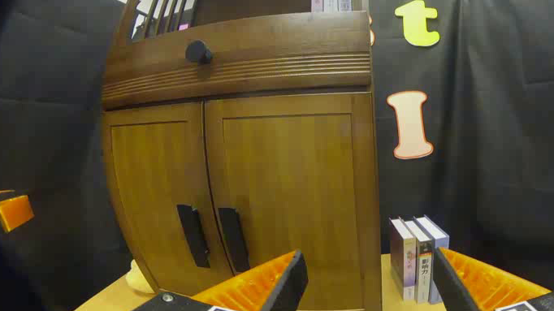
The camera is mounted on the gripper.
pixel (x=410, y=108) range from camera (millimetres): 936
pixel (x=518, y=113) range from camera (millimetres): 505
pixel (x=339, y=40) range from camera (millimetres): 358
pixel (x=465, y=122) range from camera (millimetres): 816
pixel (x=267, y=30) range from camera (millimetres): 386
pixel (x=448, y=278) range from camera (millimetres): 98
